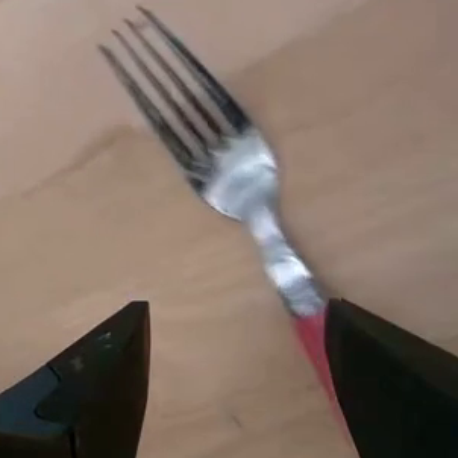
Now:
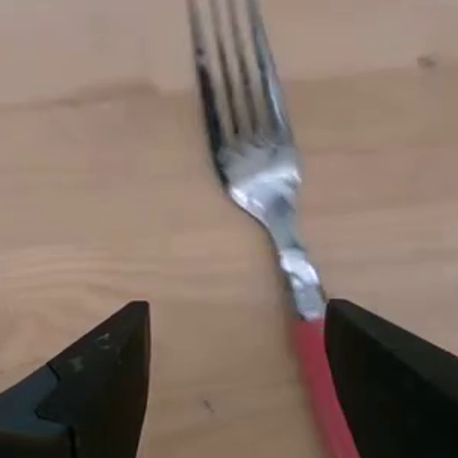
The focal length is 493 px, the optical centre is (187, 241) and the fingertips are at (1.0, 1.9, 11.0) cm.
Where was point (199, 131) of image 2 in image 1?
[168, 155]
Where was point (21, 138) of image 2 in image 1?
[44, 212]
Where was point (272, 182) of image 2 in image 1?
[245, 180]
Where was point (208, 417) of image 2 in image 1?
[238, 432]
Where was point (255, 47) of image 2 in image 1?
[181, 60]
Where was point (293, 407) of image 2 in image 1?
[319, 413]
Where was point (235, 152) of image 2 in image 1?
[204, 162]
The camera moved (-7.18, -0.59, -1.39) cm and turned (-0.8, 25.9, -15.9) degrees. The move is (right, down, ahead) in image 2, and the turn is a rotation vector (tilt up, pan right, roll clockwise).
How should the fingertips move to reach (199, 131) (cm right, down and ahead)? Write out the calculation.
In image 1: (168, 155)
Lens distortion: small
Without the rotation = (168, 155) rotated by (0.8, -25.9, 15.9) degrees = (-43, 101)
Parallax in x = -43 − 199 = -242 px
Pixels from centre = -43 − 187 = -230 px
Depth = (focal length × move right − pixels from centre × move ahead) / parallax = (493 × (-7.18) − (-230) × (-1.39)) / (-242) = (-3539.74 − 319.7) / (-242) = -3859.44 / (-242) = 15.9 cm
Right of the camera = (x − centre x) × depth / focal length = (199 − 187) × 15.9 / 493 = 0.4 cm
Down from the camera = (y − centre y) × depth / focal length = (131 − 241) × 15.9 / 493 = -3.5 cm
Offset = (right, down, depth) − fingertips = (0.4, -3.5, 15.9) − (1.0, 1.9, 11.0) = (-0.6, -5.4, 4.9) cm
Between the fingers? no
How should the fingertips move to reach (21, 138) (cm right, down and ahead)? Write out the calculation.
In image 1: (44, 212)
Lens distortion: small
Without the rotation = (44, 212) rotated by (0.8, -25.9, 15.9) degrees = (-234, 110)
Parallax in x = -234 − 21 = -255 px
Pixels from centre = -234 − 187 = -421 px
Depth = (focal length × move right − pixels from centre × move ahead) / parallax = (493 × (-7.18) − (-421) × (-1.39)) / (-255) = (-3539.74 − 585.19) / (-255) = -4124.93 / (-255) = 16.2 cm
Right of the camera = (x − centre x) × depth / focal length = (21 − 187) × 16.2 / 493 = -5.5 cm
Down from the camera = (y − centre y) × depth / focal length = (138 − 241) × 16.2 / 493 = -3.4 cm
Offset = (right, down, depth) − fingertips = (-5.5, -3.4, 16.2) − (1.0, 1.9, 11.0) = (-6.5, -5.3, 5.2) cm
Between the fingers? no
